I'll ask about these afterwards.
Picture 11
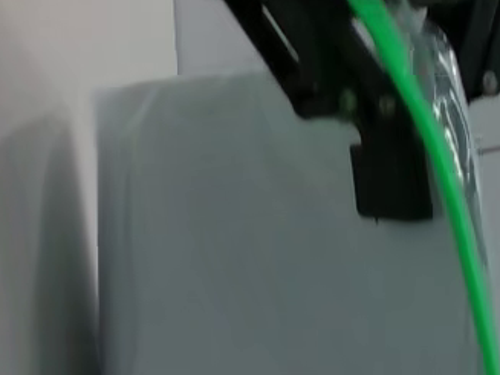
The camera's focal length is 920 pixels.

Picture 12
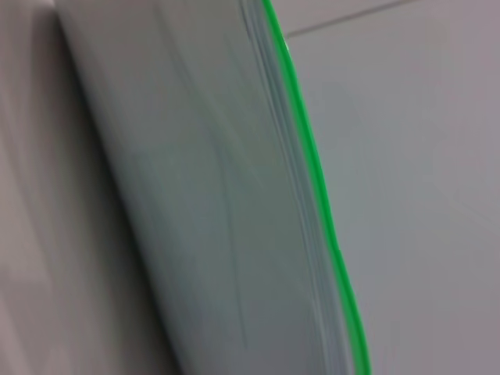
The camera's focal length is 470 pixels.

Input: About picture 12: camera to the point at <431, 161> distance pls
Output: 17.2 inches
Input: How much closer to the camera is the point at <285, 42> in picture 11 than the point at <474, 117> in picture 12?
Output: 10.7 inches
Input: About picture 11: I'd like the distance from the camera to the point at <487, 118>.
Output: 22.4 inches
